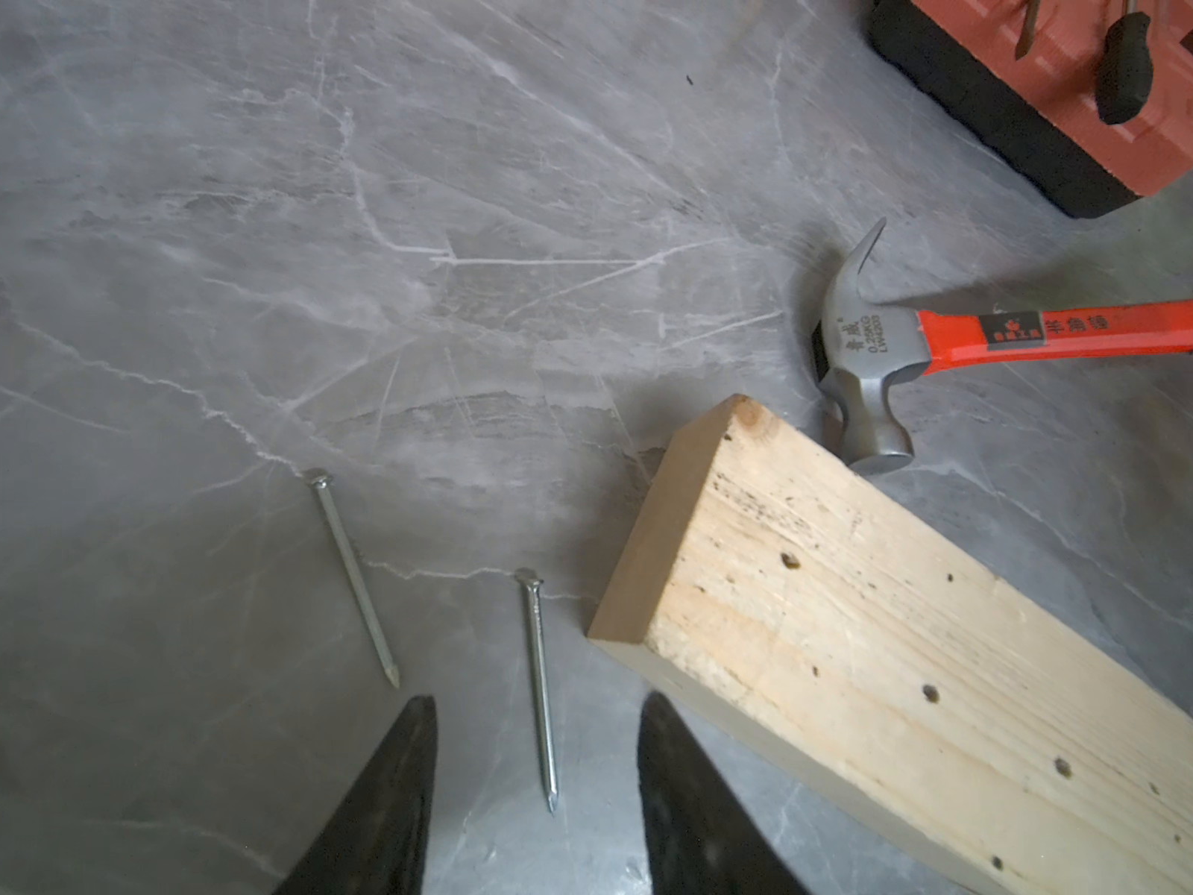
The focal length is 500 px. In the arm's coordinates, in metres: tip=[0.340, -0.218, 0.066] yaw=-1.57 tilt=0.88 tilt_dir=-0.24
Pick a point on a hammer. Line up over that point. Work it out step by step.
Hammer: at (879, 346)
Where the gripper would land: (482, 702)
Error right in the image ~ 0.157 m
Error up in the image ~ 0.123 m
Image right, in the arm's axes = (cos(yaw), sin(yaw)) = (cos(-1.57), sin(-1.57)) = (0.001, -1.000)
Image up, in the arm's axes = (-sin(yaw), cos(yaw)) = (1.000, 0.001)
Move = error right * image right + error up * image up = 0.157 * (0.001, -1.000) + 0.123 * (1.000, 0.001) = (0.123, -0.157) m
New position = tip + move = (0.340, -0.218) + (0.123, -0.157) = (0.463, -0.375) m
Length of the move = sqrt(0.123**2 + (-0.157)**2) = 0.199 m
Lined up already (within 0.02 m)? 0.199 >= 0.02, so no
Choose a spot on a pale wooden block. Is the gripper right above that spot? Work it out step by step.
Pale wooden block: at (789, 604)
Where the gripper would land: (482, 702)
Error right in the image ~ 0.076 m
Error up in the image ~ 0.024 m
Image right, in the arm's axes = (cos(yaw), sin(yaw)) = (cos(-1.57), sin(-1.57)) = (0.001, -1.000)
Image up, in the arm's axes = (-sin(yaw), cos(yaw)) = (1.000, 0.001)
Move = error right * image right + error up * image up = 0.076 * (0.001, -1.000) + 0.024 * (1.000, 0.001) = (0.024, -0.076) m
New position = tip + move = (0.340, -0.218) + (0.024, -0.076) = (0.364, -0.294) m
Length of the move = sqrt(0.024**2 + (-0.076)**2) = 0.080 m
Lined up (within 0.02 m)? 0.080 >= 0.02, so no
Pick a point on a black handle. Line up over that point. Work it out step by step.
Black handle: at (1128, 69)
Where the gripper would land: (482, 702)
Error right in the image ~ 0.300 m
Error up in the image ~ 0.263 m
Image right, in the arm's axes = (cos(yaw), sin(yaw)) = (cos(-1.57), sin(-1.57)) = (0.001, -1.000)
Image up, in the arm's axes = (-sin(yaw), cos(yaw)) = (1.000, 0.001)
Move = error right * image right + error up * image up = 0.300 * (0.001, -1.000) + 0.263 * (1.000, 0.001) = (0.263, -0.300) m
New position = tip + move = (0.340, -0.218) + (0.263, -0.300) = (0.603, -0.518) m
Length of the move = sqrt(0.263**2 + (-0.300)**2) = 0.399 m
Lined up already (within 0.02 m)? 0.399 >= 0.02, so no
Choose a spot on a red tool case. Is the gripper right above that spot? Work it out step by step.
Red tool case: at (1024, 104)
Where the gripper would land: (482, 702)
Error right in the image ~ 0.300 m
Error up in the image ~ 0.289 m
Image right, in the arm's axes = (cos(yaw), sin(yaw)) = (cos(-1.57), sin(-1.57)) = (0.001, -1.000)
Image up, in the arm's axes = (-sin(yaw), cos(yaw)) = (1.000, 0.001)
Move = error right * image right + error up * image up = 0.300 * (0.001, -1.000) + 0.289 * (1.000, 0.001) = (0.289, -0.300) m
New position = tip + move = (0.340, -0.218) + (0.289, -0.300) = (0.629, -0.518) m
Length of the move = sqrt(0.289**2 + (-0.300)**2) = 0.417 m
Lined up (within 0.02 m)? 0.417 >= 0.02, so no
